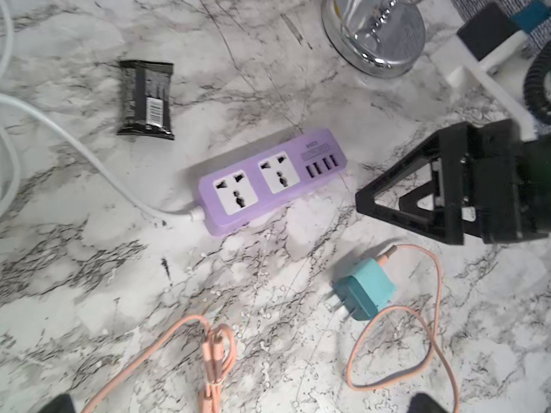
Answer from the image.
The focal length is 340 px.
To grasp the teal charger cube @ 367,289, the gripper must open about 4.9cm.
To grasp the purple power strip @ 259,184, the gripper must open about 5.1cm.
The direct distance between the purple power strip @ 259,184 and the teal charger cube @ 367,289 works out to 13.6cm.
